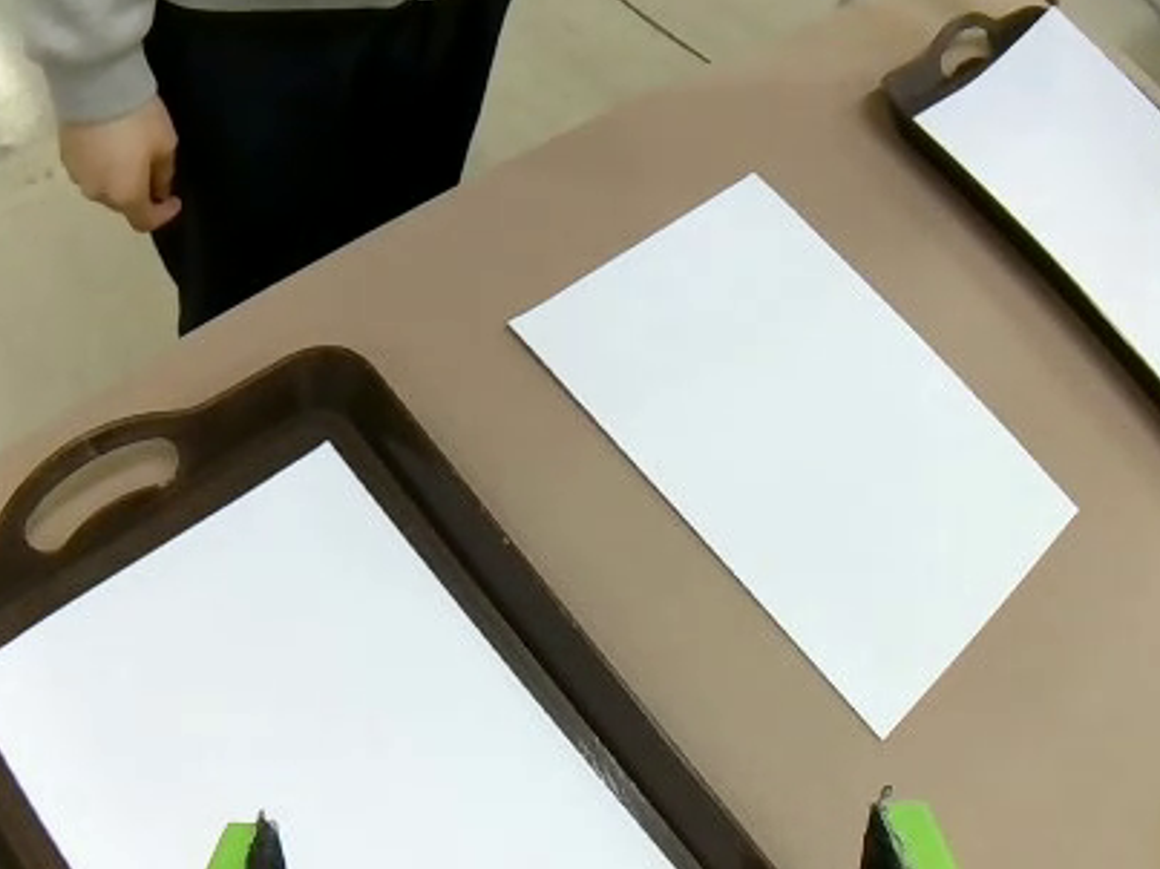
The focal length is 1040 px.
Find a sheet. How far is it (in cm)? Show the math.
Position in the image: (795, 421)
Opposite edges: (636, 244), (982, 626)
Span in pixels = √((982 - 636)² + (626 - 244)²) = 515 px
Physical span ≈ 29.6 cm
Distance from the camera = focal length × physical span / span in pixels = 1040 × 29.6 / 515 = 59.8 cm
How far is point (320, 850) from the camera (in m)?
0.43
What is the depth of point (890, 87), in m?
0.67
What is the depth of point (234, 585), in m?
0.47
